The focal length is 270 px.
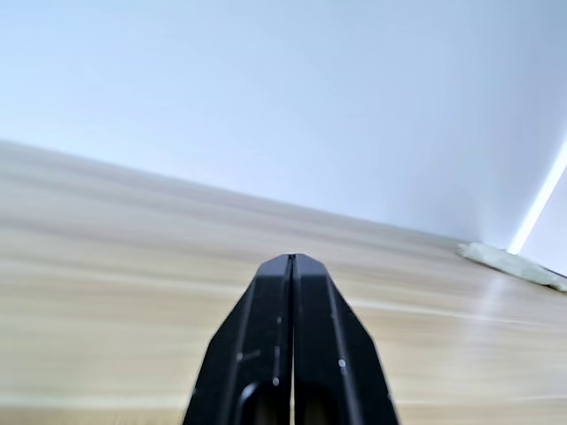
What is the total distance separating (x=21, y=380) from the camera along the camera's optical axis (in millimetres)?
132

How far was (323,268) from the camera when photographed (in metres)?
0.08

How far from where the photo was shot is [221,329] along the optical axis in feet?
0.21

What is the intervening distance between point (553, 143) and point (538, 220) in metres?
0.23

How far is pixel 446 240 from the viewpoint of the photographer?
77.8 cm

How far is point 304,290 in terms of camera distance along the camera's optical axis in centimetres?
7.1

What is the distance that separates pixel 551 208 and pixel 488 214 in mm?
211

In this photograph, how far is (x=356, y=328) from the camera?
64mm

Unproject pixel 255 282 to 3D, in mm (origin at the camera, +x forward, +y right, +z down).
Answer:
(75, -9, 15)

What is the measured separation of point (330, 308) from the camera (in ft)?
0.22

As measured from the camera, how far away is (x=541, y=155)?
0.78 metres

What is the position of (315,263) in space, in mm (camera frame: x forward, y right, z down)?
(85, 9, 11)

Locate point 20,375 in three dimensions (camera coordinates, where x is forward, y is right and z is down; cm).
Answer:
(13.4, -13.7, 7.5)

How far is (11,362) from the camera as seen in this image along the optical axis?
0.14 meters
